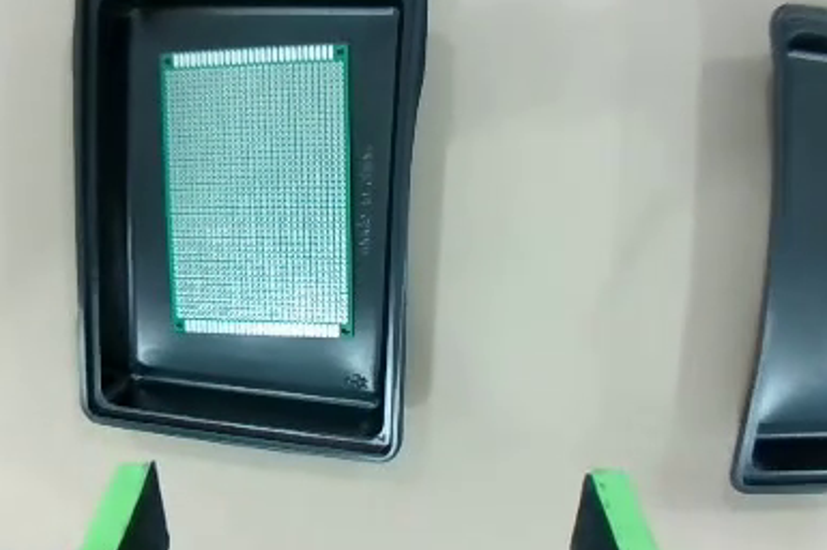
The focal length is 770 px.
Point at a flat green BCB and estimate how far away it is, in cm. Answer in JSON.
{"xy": [256, 192], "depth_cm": 31.2}
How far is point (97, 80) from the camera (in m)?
0.289
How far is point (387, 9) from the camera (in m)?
0.287
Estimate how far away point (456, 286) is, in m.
0.309
